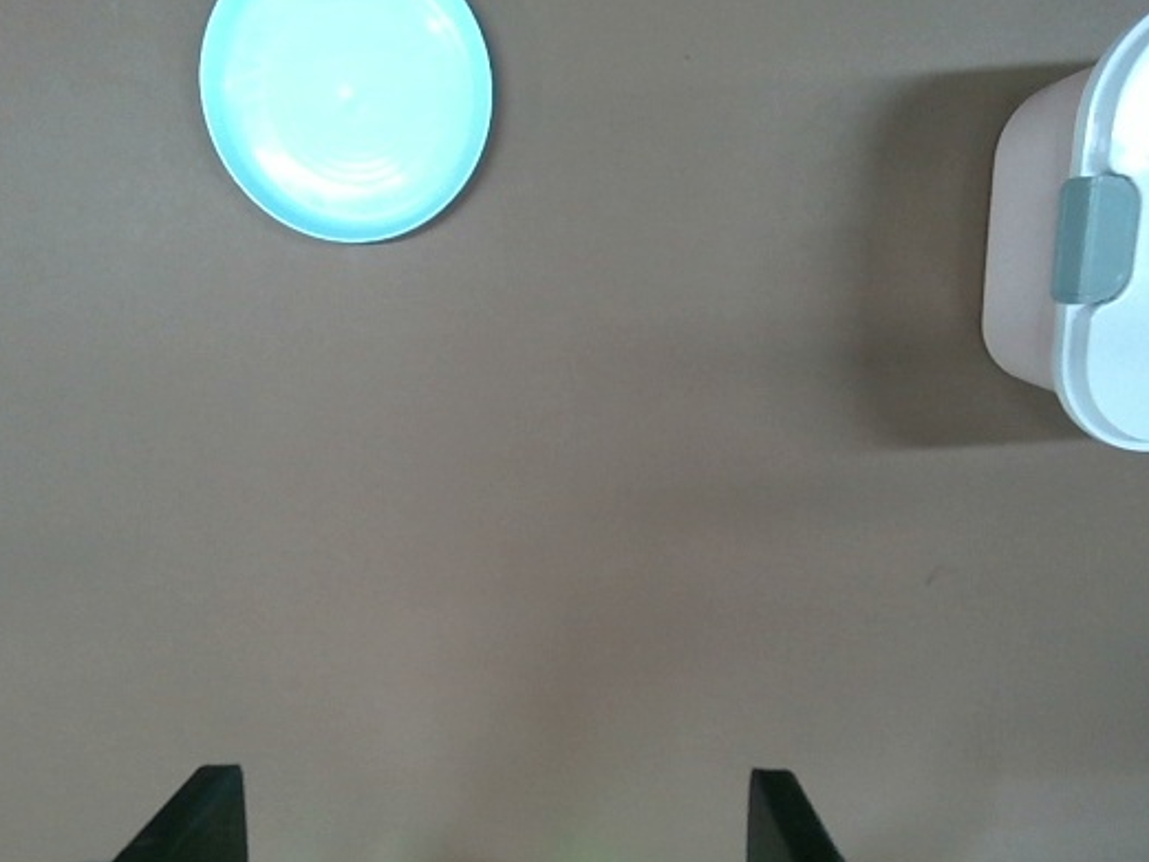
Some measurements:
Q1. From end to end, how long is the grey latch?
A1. 66 mm.

